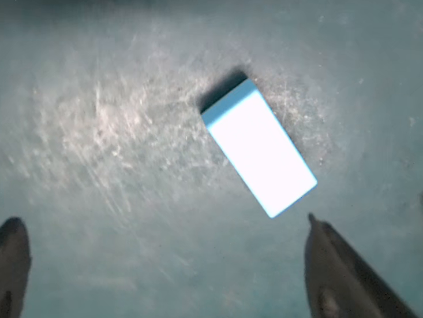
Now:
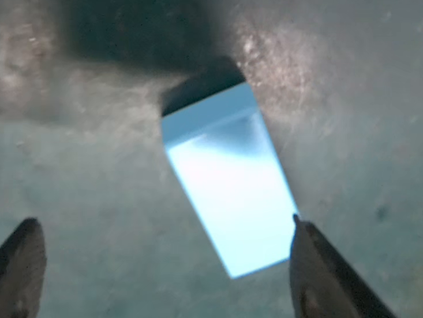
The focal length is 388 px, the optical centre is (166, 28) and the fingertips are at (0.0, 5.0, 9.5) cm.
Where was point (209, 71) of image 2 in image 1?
[223, 77]
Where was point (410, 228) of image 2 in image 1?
[388, 162]
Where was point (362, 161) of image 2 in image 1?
[339, 118]
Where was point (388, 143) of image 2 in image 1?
[351, 101]
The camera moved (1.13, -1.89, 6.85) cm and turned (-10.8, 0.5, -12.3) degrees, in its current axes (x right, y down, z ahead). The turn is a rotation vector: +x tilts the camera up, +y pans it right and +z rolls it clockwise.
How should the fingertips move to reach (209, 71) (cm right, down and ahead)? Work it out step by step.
Same point in image 1: (223, 77)
Lens distortion: small
With the camera's turn undone = (223, 77) rotated by (10.8, -0.5, 12.3) degrees = (215, 15)
Disparity in y = 15 − 71 = -56 px
Pixels from centre = 15 − 28 = -13 px
Depth = (focal length × move down − pixels from centre × move ahead) ÷ disparity = (388 × (-1.89) − (-13) × 6.85) ÷ (-56) = (-733.32 − (-89.05)) ÷ (-56) = -644.27 ÷ (-56) = 11.5 cm
Right of the camera = (x − centre x) × depth ÷ focal length = (209 − 166) × 11.5 ÷ 388 = 1.3 cm
Down from the camera = (y − centre y) × depth ÷ focal length = (71 − 28) × 11.5 ÷ 388 = 1.3 cm
Offset = (right, down, depth) − fingertips = (1.3, 1.3, 11.5) − (0.0, 5.0, 9.5) = (1.3, -3.7, 2.0) cm
Between the fingers? no
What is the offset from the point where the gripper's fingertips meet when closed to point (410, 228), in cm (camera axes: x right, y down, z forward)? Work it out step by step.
Same point in image 1: (388, 162)
Lens distortion: small
With the camera's turn undone = (388, 162) rotated by (10.8, -0.5, 12.3) degrees = (348, 125)
Disparity in y = 125 − 228 = -103 px
Pixels from centre = 125 − 28 = 97 px
Depth = (focal length × move down − pixels from centre × move ahead) ÷ disparity = (388 × (-1.89) − 97 × 6.85) ÷ (-103) = (-733.32 − 664.45) ÷ (-103) = -1397.77 ÷ (-103) = 13.6 cm
Right of the camera ≈ 8.6 cm
Down from the camera ≈ 6.6 cm
Offset = (right, down, depth) − fingertips = (8.6, 6.6, 13.6) − (0.0, 5.0, 9.5) = (8.6, 1.6, 4.1) cm
Between the fingers? no
